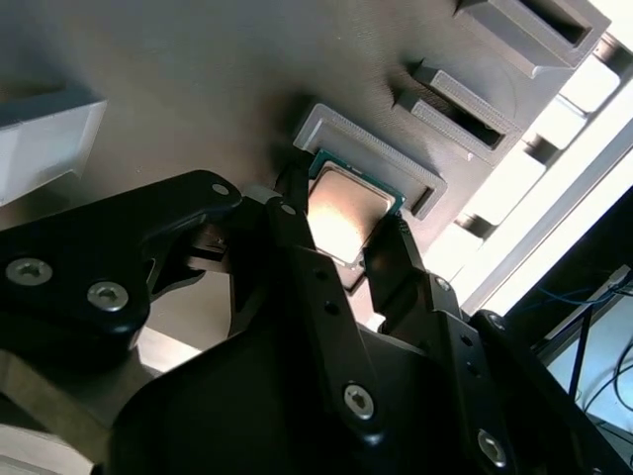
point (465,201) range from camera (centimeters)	16.1
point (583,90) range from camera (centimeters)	14.8
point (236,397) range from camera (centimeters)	6.3
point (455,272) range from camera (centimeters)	18.4
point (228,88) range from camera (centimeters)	14.2
